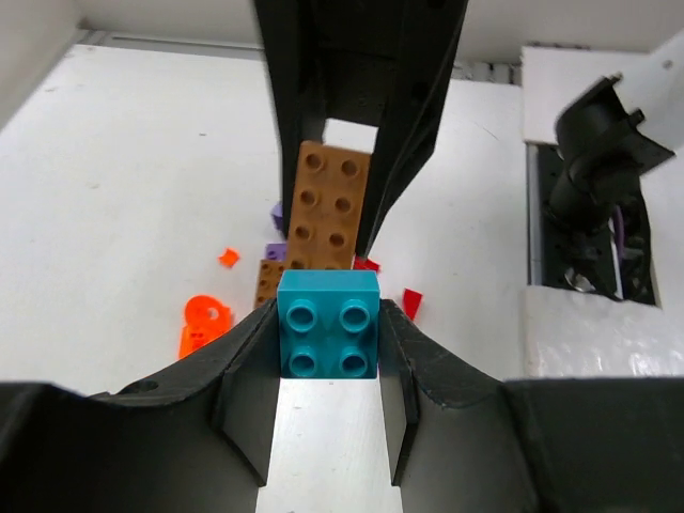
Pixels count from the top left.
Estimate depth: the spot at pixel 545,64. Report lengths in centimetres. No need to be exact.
59 cm
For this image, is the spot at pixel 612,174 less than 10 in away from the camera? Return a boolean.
false
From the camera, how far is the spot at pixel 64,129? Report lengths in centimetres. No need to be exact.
57 cm
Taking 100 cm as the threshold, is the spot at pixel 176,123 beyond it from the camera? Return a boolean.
false
